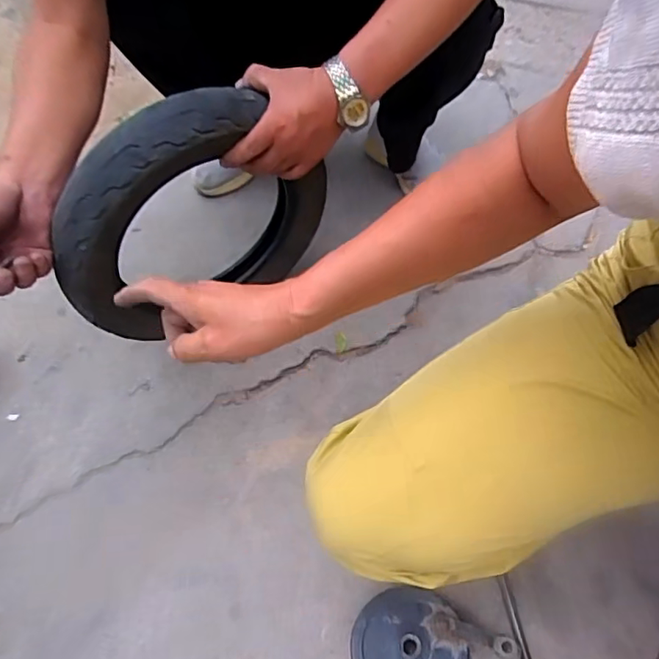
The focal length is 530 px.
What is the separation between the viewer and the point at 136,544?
2.111 feet

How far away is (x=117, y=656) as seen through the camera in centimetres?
57.3

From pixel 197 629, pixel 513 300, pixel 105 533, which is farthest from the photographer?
pixel 513 300

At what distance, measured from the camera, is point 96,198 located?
565 mm

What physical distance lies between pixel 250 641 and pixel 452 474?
0.337 m

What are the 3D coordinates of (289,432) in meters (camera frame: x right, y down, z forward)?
(-0.055, 0.146, 0.733)

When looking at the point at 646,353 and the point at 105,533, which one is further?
the point at 105,533

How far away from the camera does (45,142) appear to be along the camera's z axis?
2.098 feet

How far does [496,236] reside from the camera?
0.412 m

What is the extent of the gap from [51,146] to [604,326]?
0.611 metres

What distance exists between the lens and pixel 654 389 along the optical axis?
41.5 cm

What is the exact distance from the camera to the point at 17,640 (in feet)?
1.939

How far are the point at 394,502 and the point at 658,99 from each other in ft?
1.123

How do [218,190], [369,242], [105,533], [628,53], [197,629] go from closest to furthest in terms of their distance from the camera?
[628,53] < [369,242] < [197,629] < [105,533] < [218,190]

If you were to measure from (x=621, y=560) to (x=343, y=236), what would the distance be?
0.662m

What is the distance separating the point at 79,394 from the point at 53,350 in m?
0.100

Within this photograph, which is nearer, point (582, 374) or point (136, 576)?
point (582, 374)

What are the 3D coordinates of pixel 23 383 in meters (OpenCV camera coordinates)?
(-0.464, 0.087, 0.830)

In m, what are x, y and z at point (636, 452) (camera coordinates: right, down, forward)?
(0.252, 0.102, 0.413)

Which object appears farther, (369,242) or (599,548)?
(599,548)

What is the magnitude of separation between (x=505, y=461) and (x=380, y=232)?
0.698 ft

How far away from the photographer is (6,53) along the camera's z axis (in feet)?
5.067

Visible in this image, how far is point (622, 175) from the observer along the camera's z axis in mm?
210
